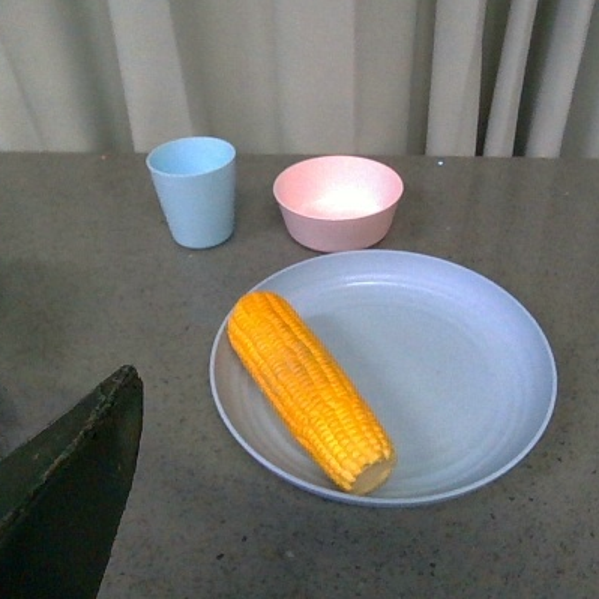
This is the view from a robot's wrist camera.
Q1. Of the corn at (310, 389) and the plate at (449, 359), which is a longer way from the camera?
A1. the plate

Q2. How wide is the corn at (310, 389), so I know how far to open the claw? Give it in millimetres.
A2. 45 mm

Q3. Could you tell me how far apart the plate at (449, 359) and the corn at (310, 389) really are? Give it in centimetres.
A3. 12.6 cm

